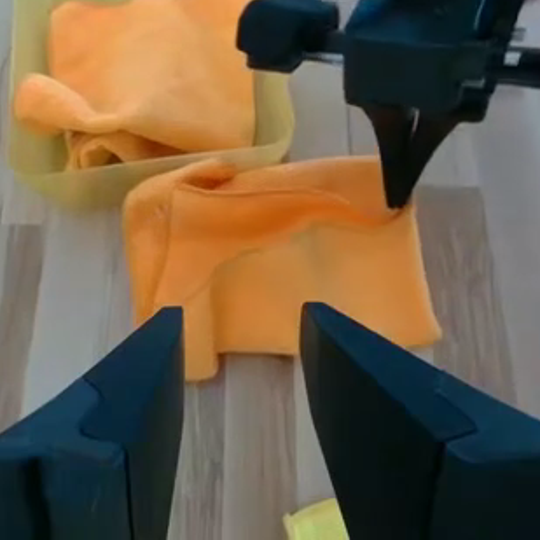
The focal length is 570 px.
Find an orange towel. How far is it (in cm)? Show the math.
Location: (257, 242)
Edge pixels: (132, 281), (417, 236)
Size in the image = √((417 - 132)² + (281 - 236)²) = 289 px
Physical size ≈ 18.5 cm
Distance = focal length × physical size / size in the image = 570 × 18.5 / 289 = 36.5 cm
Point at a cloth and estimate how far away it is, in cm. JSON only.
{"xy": [144, 93], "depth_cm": 37.9}
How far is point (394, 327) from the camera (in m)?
0.351
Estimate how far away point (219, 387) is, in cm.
35.9
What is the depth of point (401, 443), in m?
0.067
